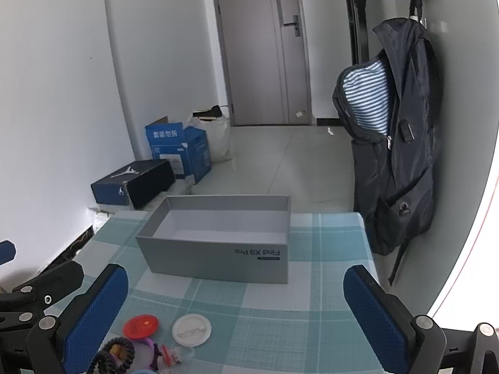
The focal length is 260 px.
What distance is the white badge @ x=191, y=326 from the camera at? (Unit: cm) That's 24.5 centimeters.
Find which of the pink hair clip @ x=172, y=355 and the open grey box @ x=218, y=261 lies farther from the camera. The more distant is the open grey box.
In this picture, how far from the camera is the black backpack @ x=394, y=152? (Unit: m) I'd estimate 0.399 meters.
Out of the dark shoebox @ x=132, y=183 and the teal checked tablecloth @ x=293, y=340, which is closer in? The teal checked tablecloth is closest.
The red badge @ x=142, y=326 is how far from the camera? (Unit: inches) 9.5 inches from the camera.
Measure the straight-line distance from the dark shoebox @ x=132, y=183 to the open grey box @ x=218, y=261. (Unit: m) I get 0.879 meters.
